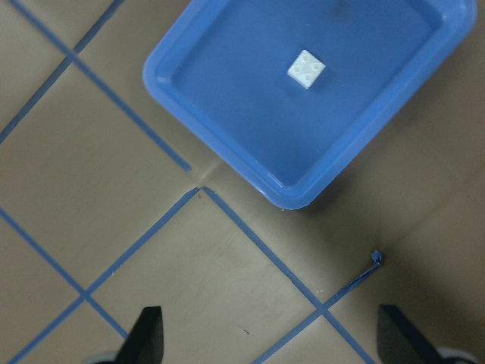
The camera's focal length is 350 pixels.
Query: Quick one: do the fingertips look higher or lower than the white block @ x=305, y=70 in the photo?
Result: lower
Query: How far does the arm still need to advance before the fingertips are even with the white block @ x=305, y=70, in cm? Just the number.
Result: 28.7
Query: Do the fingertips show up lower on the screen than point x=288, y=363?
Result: no
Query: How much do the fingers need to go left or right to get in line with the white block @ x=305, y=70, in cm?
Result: right: 6.2
